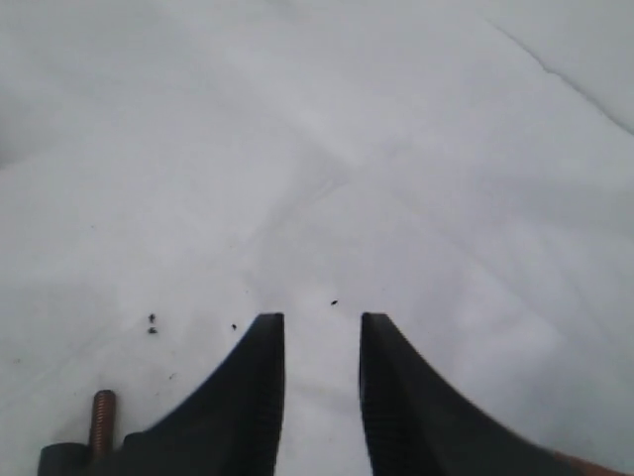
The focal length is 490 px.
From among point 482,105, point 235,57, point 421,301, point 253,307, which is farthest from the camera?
point 482,105

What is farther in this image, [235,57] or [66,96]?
[235,57]

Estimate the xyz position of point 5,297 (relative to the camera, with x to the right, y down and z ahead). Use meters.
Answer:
(-0.148, 0.039, 0.234)

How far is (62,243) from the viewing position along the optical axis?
260mm

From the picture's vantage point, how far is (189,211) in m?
0.30

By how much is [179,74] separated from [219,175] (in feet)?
0.33

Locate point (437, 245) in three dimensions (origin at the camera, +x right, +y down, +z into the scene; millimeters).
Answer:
(85, 20, 348)

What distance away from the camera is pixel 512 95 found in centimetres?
52.1

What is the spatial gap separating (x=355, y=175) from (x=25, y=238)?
0.21m

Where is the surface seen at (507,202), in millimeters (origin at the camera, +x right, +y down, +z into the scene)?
(156, -12, 404)

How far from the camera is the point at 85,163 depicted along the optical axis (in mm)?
296

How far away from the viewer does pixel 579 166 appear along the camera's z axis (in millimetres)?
476

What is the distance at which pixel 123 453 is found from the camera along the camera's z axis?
64 mm

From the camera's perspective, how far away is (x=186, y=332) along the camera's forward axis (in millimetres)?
252

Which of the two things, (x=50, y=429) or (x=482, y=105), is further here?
(x=482, y=105)

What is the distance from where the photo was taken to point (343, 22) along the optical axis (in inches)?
19.71

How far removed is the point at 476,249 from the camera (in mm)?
359

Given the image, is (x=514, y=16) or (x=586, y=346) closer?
(x=586, y=346)

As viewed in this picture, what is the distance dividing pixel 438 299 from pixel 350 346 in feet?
0.25

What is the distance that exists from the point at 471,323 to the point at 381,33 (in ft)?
1.07

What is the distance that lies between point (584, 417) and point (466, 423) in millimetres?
283

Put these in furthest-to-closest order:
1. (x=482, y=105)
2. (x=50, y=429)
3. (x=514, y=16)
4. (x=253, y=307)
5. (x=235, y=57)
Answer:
(x=514, y=16)
(x=482, y=105)
(x=235, y=57)
(x=253, y=307)
(x=50, y=429)

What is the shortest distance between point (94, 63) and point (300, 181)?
0.552 ft
